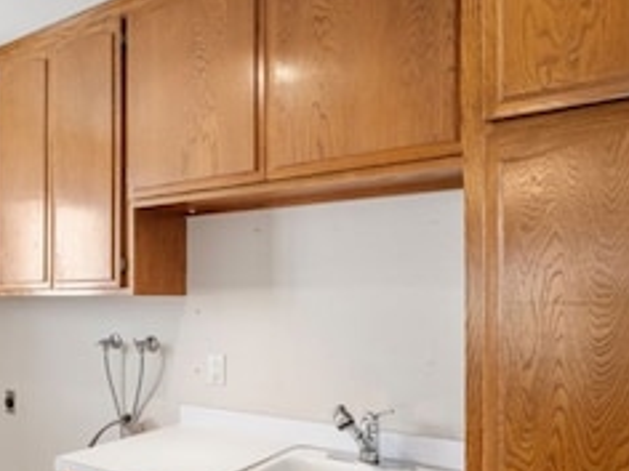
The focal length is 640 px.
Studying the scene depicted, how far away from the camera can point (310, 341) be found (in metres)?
2.16

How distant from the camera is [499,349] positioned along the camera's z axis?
113 cm

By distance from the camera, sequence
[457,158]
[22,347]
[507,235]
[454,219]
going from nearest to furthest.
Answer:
[507,235] → [457,158] → [454,219] → [22,347]

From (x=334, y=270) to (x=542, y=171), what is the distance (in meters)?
1.07

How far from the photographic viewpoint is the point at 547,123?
1158mm

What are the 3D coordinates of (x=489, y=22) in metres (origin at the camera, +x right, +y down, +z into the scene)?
(0.27, -0.34, 1.20)

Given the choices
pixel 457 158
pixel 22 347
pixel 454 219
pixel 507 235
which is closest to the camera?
pixel 507 235

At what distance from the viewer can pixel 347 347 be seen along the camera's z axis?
6.90ft

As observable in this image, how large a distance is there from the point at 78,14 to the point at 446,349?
5.60 feet

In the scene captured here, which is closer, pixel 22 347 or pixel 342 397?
pixel 342 397

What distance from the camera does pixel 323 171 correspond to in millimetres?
1798

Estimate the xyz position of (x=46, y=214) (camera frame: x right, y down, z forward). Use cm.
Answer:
(-103, -8, 230)

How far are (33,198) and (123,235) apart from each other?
1.68 feet

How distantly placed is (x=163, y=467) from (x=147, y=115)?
3.67 feet

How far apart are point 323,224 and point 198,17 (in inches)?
30.0

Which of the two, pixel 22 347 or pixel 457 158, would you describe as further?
pixel 22 347

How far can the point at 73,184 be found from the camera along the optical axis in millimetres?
2228

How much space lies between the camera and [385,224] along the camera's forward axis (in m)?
2.09

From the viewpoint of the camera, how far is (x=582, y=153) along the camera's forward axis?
113 centimetres

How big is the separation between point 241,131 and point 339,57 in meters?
0.34

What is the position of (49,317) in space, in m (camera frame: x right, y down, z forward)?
(-1.23, 0.38, 2.72)

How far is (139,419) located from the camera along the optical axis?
8.00ft
